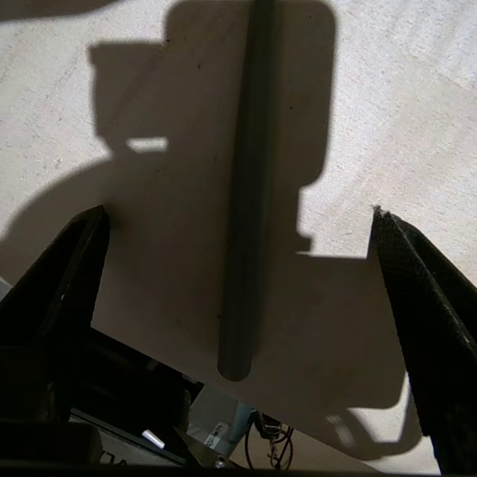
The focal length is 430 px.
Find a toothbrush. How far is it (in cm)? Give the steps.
Position in the image: (246, 199)
Edges: (230, 188), (268, 191)
Apparent span = √((268 - 230)² + (191 - 188)²) = 38 px
True span ≈ 1.1 cm
Distance from the camera = focal length × true span / apparent span = 430 × 1.1 / 38 = 12.4 cm
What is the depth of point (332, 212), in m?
0.12
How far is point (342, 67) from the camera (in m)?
0.11
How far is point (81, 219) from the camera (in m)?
0.11
